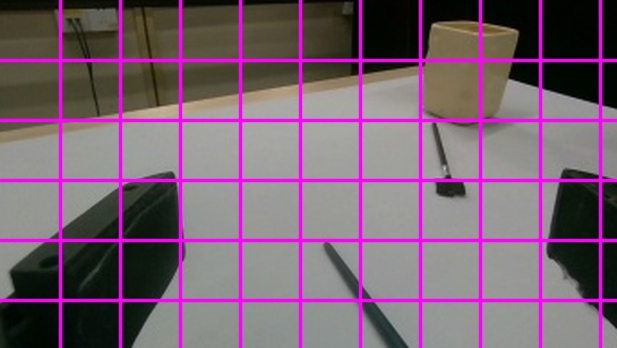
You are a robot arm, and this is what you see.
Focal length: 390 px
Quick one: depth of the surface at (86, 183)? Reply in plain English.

Maybe 33.8 centimetres.

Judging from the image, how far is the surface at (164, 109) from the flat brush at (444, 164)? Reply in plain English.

I'd say 38.3 centimetres.

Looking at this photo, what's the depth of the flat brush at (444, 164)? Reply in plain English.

The flat brush at (444, 164) sits about 37.5 centimetres away.

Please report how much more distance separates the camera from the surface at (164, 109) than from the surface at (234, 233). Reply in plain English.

The gap is 26.6 centimetres.

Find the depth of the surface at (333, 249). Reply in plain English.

It's 26.6 centimetres away.

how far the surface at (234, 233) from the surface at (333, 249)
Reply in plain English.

Roughly 7.3 centimetres in a straight line.

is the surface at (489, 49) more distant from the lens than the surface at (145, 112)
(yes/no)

No

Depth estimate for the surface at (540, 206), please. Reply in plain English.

It's about 32.3 centimetres away.

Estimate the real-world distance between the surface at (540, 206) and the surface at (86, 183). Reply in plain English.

Estimated: 38.5 centimetres.

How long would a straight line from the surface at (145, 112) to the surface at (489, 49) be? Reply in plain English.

Straight line: 44.0 centimetres.

